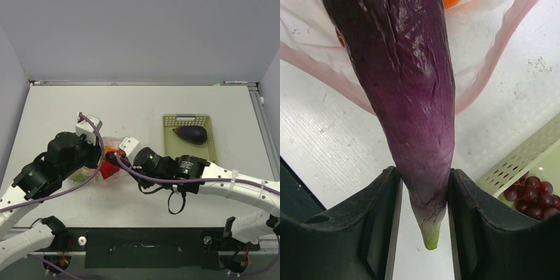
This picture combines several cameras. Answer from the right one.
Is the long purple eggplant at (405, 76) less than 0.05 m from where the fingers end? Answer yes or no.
no

